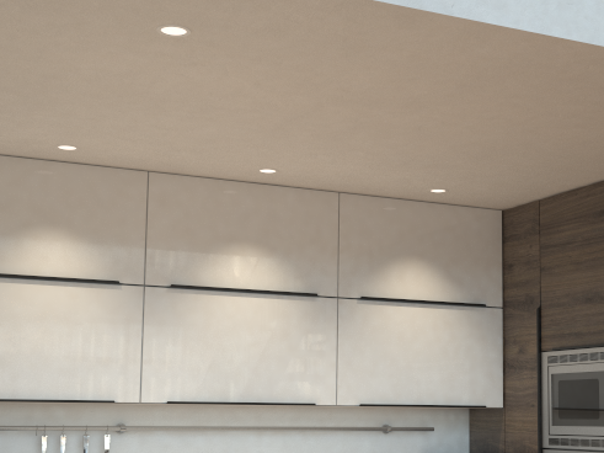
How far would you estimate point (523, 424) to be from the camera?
4.88m

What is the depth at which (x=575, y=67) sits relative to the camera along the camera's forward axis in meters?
3.09

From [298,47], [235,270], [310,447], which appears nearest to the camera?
[298,47]

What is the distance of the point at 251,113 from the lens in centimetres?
367

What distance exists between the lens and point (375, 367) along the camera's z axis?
15.8 ft

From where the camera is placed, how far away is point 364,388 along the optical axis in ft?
15.7

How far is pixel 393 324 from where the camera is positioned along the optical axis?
16.0 ft

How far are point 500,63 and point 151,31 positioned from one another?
97 cm

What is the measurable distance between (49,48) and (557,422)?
3.50m

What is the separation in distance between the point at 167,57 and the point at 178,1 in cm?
43

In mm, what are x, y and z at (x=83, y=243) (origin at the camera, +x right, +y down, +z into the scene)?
(-862, 68, 4400)

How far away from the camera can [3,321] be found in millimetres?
4238

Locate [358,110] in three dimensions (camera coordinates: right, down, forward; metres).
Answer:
(0.19, -0.38, 3.59)

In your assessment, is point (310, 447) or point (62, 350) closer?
point (62, 350)

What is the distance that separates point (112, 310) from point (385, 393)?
126cm

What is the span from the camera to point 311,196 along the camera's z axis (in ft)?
15.8

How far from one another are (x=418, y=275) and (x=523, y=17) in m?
2.27

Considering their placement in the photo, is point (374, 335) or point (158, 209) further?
point (374, 335)

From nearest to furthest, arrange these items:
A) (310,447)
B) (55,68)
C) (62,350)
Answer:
1. (55,68)
2. (62,350)
3. (310,447)

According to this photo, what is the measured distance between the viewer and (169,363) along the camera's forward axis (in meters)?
4.46

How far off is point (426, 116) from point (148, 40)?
41.6 inches

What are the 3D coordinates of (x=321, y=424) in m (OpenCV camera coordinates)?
(0.09, 0.91, 5.01)

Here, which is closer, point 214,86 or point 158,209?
point 214,86
